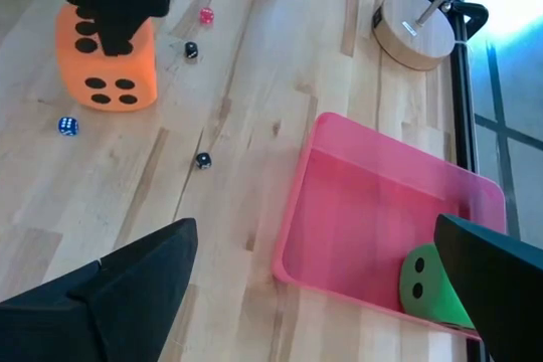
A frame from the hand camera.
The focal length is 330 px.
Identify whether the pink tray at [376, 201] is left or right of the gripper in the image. That's right.
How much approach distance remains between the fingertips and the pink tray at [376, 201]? About 28.9 centimeters, forward only.
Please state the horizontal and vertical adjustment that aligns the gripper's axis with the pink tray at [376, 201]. Go 9.4 centimeters to the right and 11.9 centimeters down.
